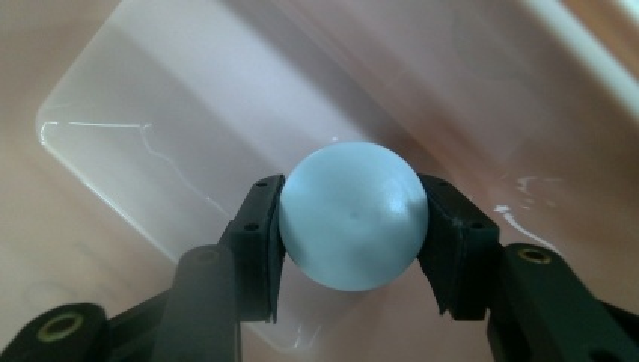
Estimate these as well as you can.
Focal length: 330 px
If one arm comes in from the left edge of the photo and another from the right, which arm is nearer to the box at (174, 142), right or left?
left
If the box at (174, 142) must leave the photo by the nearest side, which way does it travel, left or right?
left
